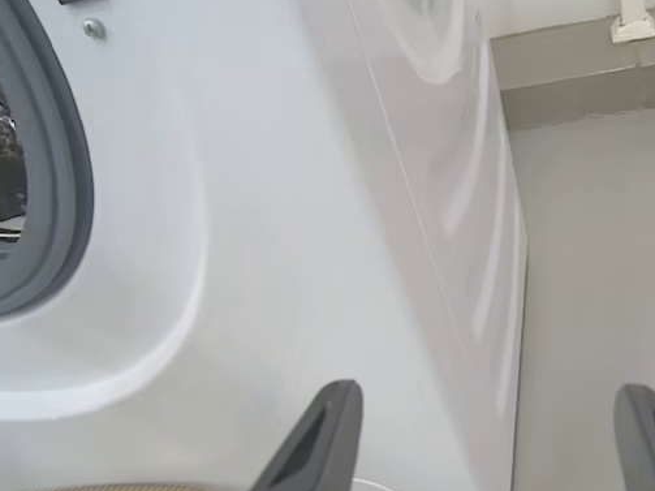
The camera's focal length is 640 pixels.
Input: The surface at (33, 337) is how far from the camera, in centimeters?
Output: 45.3 cm.
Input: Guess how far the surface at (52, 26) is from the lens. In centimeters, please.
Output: About 30.6 cm.
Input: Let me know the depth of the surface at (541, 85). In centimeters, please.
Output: 98.3 cm, roughly.
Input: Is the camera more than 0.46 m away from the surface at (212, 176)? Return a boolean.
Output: false
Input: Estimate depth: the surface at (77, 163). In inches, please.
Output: Roughly 13.9 in.
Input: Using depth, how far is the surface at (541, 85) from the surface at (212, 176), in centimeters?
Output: It's about 80.7 cm.
